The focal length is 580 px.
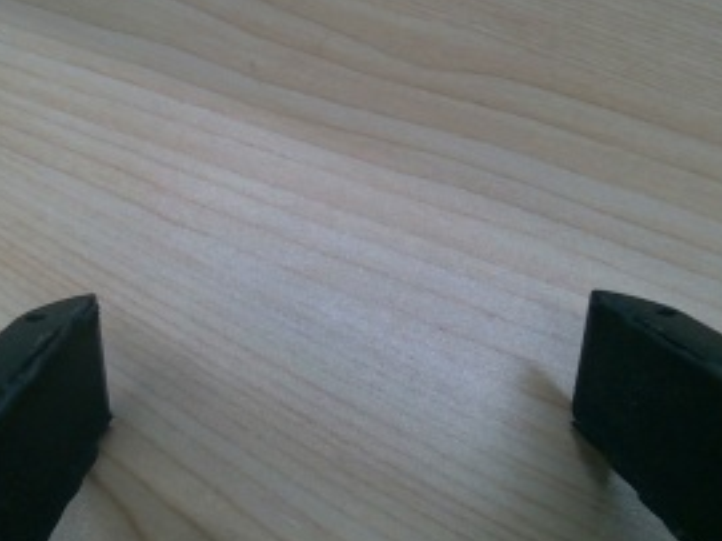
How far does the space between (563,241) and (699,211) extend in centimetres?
3.2

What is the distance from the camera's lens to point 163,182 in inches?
4.78

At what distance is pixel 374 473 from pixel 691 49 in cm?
13.6

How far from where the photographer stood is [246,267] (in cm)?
11.3

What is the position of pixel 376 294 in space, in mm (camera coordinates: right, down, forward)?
(3, 5, 114)

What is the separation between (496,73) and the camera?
0.484ft

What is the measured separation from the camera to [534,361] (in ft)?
0.363

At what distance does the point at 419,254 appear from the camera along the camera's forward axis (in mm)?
119

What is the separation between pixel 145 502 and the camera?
3.54 inches

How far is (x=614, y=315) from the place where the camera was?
8.2cm

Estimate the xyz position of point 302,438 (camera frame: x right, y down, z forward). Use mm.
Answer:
(-10, 29, 98)

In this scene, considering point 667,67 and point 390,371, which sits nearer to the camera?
point 390,371

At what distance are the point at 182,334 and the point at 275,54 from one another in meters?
0.077

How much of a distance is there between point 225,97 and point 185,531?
95mm

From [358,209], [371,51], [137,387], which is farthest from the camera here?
[371,51]

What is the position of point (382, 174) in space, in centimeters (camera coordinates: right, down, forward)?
(0.4, -2.1, 12.8)

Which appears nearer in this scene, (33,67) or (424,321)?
(424,321)

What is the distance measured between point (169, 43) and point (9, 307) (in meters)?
0.078

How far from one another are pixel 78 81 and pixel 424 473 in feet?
0.386

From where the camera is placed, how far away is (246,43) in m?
0.145

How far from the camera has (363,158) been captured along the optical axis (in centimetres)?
13.0

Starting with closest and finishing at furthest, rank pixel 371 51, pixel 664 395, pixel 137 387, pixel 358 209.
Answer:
pixel 664 395
pixel 137 387
pixel 358 209
pixel 371 51

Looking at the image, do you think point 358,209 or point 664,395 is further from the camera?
point 358,209
